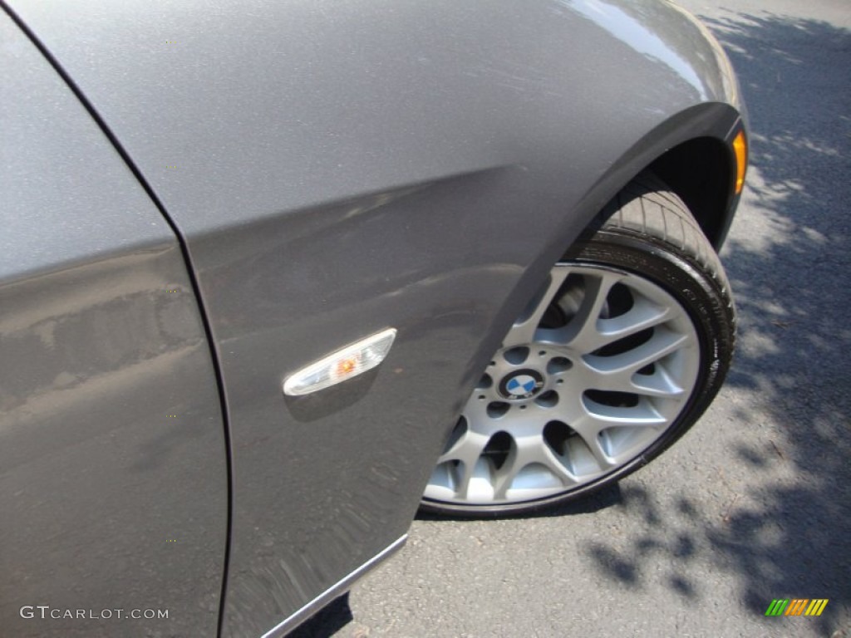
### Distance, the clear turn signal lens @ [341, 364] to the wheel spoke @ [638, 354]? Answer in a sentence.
The distance is about 55 centimeters.

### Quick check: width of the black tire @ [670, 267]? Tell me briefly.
roughly 24 centimeters

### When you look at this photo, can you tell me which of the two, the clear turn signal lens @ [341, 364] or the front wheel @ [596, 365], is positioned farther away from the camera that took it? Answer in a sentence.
That's the front wheel.

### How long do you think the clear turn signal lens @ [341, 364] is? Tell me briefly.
Maybe 13 centimeters.

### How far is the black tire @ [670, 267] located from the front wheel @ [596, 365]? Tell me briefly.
20 centimeters

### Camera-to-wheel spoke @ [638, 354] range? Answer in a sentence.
I'd say 165 centimeters.

